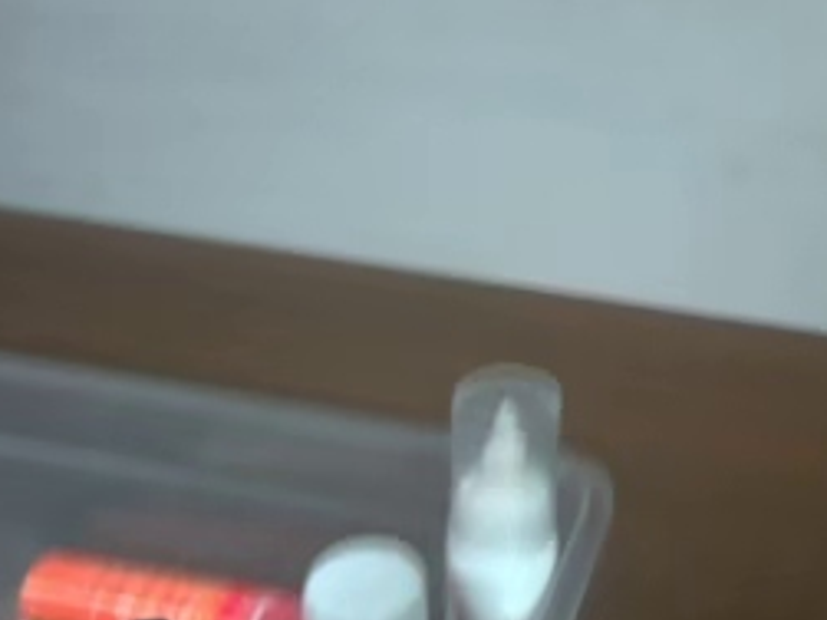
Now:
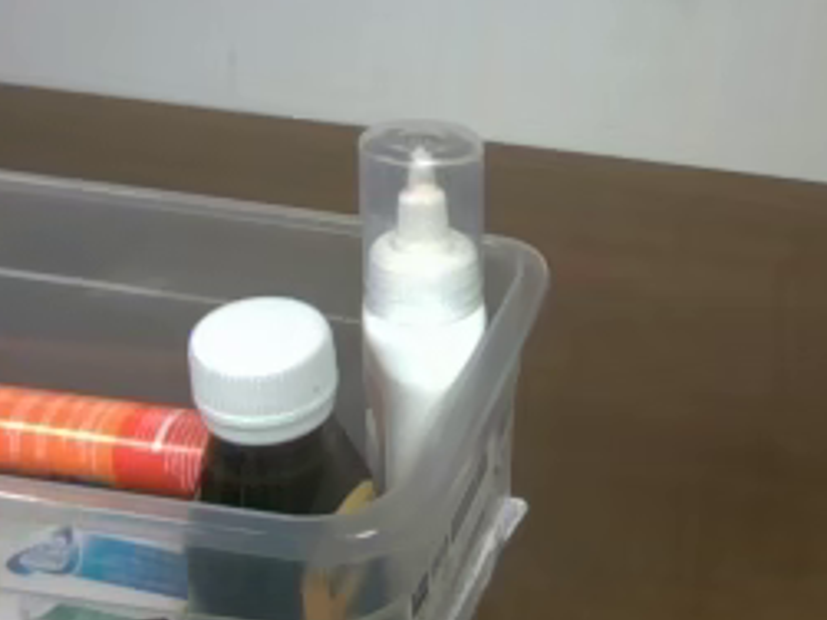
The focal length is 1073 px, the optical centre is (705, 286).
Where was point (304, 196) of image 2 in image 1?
[375, 346]
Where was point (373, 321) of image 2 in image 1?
[458, 551]
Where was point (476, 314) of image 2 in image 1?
[549, 546]
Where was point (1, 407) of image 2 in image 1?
[112, 588]
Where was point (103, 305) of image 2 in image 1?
[207, 496]
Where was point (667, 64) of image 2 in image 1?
[717, 224]
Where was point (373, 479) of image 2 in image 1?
out of view
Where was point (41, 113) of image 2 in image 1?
[133, 251]
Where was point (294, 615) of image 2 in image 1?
out of view
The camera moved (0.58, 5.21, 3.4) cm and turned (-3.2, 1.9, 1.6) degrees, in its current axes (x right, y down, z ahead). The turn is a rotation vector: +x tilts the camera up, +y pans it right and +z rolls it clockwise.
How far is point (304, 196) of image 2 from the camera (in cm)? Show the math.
Match in image 1: (375, 346)
Lens distortion: small
Without the rotation = (375, 346) rotated by (3.2, -1.9, -1.6) degrees = (337, 296)
Disparity in y = 296 - 196 = 100 px
Pixels from centre = 296 - 286 = 10 px
Depth = (focal length × move down - pixels from centre × move ahead) / disparity = (1073 × 5.21 - 10 × 3.4) / 100 = (5590.33 - 34) / 100 = 5556.33 / 100 = 55.6 cm
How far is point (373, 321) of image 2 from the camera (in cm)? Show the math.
Match in image 1: (458, 551)
Lens distortion: small
Without the rotation = (458, 551) rotated by (3.2, -1.9, -1.6) degrees = (430, 497)
Disparity in y = 497 - 321 = 176 px
Pixels from centre = 497 - 286 = 211 px
Depth = (focal length × move down - pixels from centre × move ahead) / disparity = (1073 × 5.21 - 211 × 3.4) / 176 = (5590.33 - 717.4) / 176 = 4872.93 / 176 = 27.7 cm
